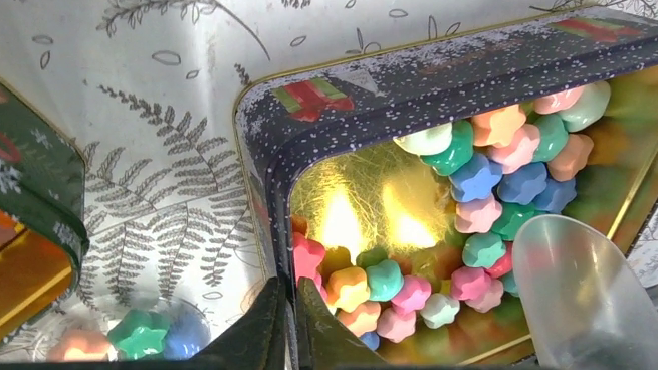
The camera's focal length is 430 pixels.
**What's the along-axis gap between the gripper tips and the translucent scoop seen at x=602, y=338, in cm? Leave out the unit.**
1.3

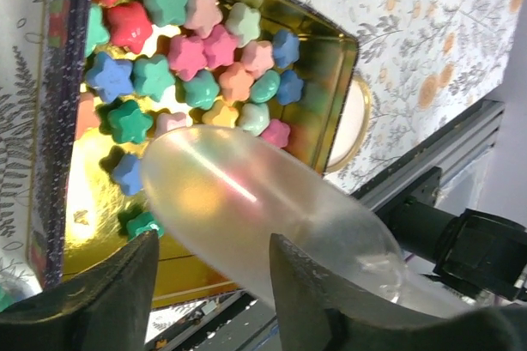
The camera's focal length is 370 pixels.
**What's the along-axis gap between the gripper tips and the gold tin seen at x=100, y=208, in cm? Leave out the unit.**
5.2

